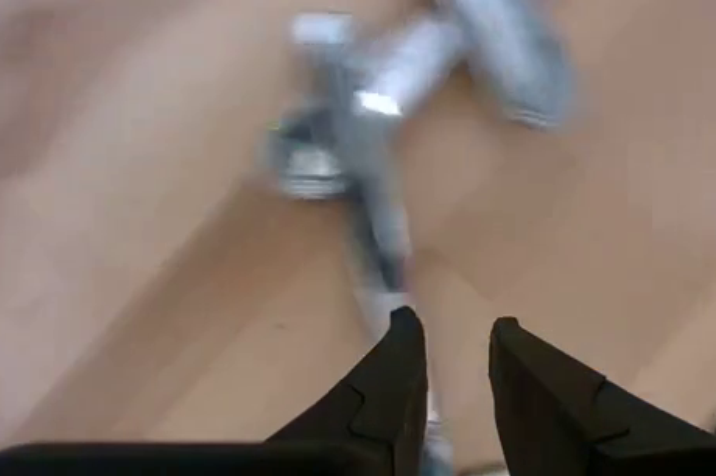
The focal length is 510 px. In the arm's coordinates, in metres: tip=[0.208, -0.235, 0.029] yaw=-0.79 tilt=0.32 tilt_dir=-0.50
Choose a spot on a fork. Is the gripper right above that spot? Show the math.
Fork: at (372, 218)
Where the gripper would land: (407, 292)
Offset right in the picture ≈ -0.010 m
Offset up in the picture ≈ 0.023 m
Picture right, in the arm's axes = (cos(yaw), sin(yaw)) = (cos(-0.79), sin(-0.79)) = (0.704, -0.710)
Picture up, in the arm's axes = (-sin(yaw), cos(yaw)) = (0.710, 0.704)
Move = offset right · picture right + offset up · picture up = -0.010 · (0.704, -0.710) + 0.023 · (0.710, 0.704) = (0.009, 0.023) m
Target = tip + move = (0.208, -0.235) + (0.009, 0.023) = (0.217, -0.212) m
Distance to move = √(0.009² + 0.023²) = 0.025 m
Lined up (within 0.02 m)? 0.025 ≥ 0.02, so no
